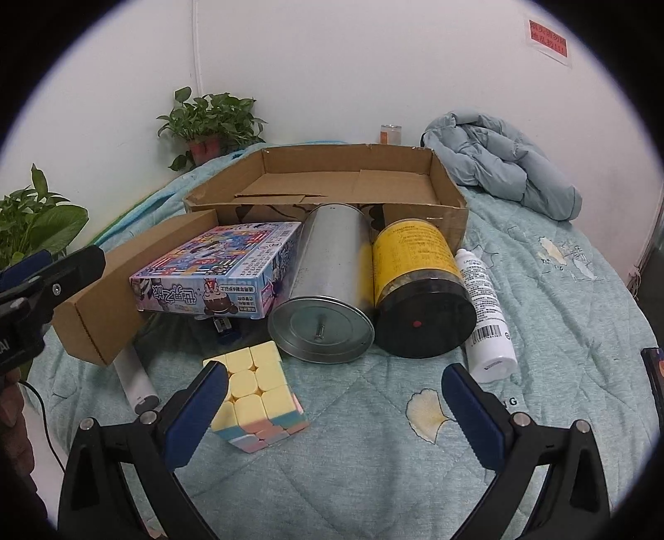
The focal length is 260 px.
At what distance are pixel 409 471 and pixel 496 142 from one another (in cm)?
65.2

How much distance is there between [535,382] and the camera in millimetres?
169

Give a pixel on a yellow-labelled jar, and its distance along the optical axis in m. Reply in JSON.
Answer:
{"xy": [418, 282], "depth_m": 0.168}

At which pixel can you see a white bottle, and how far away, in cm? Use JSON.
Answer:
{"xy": [484, 307], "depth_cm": 21.1}

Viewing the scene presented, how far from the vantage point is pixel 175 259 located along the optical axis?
196mm

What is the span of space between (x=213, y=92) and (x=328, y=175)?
93.6 centimetres

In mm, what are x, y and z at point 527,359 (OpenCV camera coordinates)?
(189, 70, 189)

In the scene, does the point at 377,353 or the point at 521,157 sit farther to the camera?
the point at 521,157

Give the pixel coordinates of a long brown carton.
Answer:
(119, 265)

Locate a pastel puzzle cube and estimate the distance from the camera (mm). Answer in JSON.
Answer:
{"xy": [257, 390], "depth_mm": 139}

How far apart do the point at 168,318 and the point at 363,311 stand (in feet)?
0.784

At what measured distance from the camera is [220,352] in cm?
22.5

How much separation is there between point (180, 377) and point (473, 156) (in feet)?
2.164

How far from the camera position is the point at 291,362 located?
218 mm

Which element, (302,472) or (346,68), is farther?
(346,68)

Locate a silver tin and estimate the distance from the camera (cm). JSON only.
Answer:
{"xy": [332, 273], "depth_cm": 18.1}

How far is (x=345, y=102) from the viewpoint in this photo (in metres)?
0.849

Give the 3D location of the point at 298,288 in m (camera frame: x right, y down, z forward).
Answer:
(-0.024, 0.001, 0.174)

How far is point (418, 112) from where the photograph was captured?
2.683ft

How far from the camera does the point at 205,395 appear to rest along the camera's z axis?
8.9 cm

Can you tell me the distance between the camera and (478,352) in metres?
0.183

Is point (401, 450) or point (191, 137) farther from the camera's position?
point (191, 137)

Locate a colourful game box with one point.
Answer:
(219, 265)
